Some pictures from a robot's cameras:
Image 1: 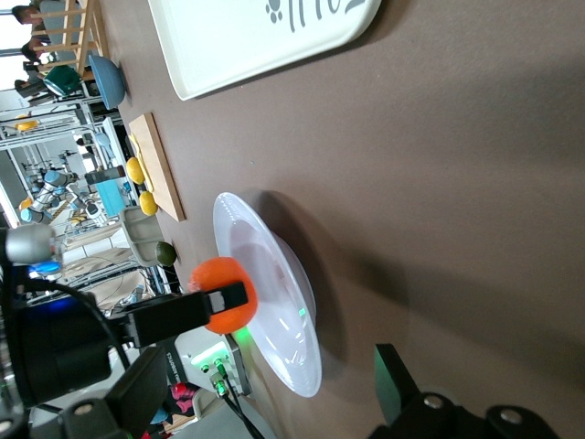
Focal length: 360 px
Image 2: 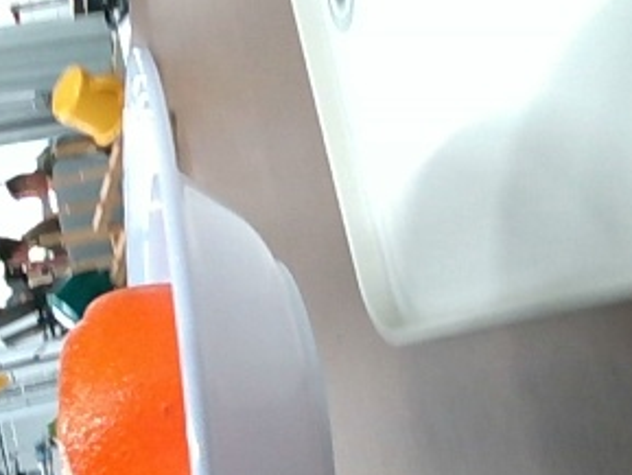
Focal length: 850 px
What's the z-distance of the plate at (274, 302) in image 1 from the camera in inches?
16.2 in

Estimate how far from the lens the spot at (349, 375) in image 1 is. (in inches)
12.9 in

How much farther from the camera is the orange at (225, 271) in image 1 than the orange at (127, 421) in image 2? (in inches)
5.8 in

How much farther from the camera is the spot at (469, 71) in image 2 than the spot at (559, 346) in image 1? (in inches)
6.8 in

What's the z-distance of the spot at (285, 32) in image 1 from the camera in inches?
9.0 in

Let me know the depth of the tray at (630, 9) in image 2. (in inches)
9.1 in

